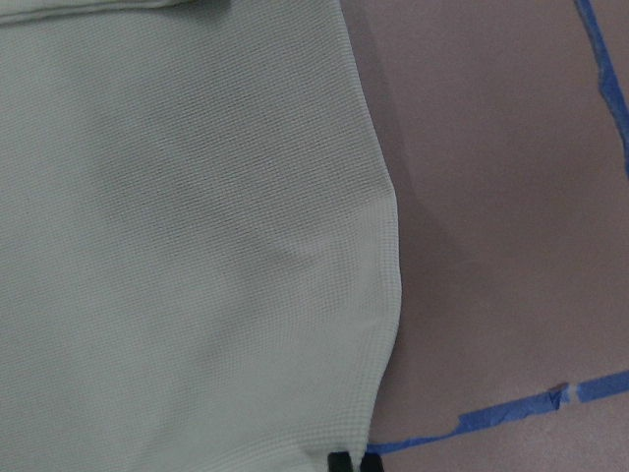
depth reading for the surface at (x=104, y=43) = 0.260 m.
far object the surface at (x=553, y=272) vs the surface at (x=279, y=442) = The surface at (x=553, y=272).
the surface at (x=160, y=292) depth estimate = 0.259 m.
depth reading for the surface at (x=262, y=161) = 0.248 m.
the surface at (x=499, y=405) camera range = 0.236 m.
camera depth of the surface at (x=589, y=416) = 0.230 m.
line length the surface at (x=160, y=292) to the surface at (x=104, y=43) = 0.146 m.
